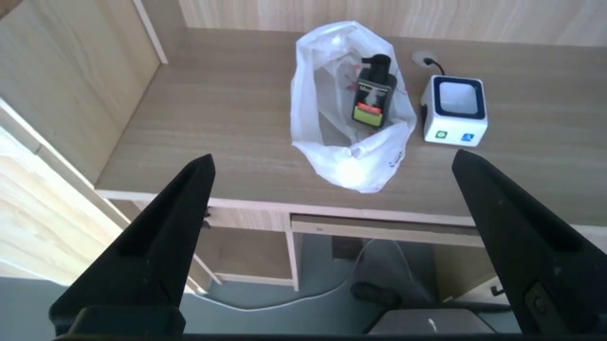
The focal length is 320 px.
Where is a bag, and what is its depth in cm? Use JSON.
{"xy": [355, 154], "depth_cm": 41.8}
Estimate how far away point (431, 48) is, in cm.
70.8
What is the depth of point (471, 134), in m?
0.528
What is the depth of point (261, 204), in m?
0.492
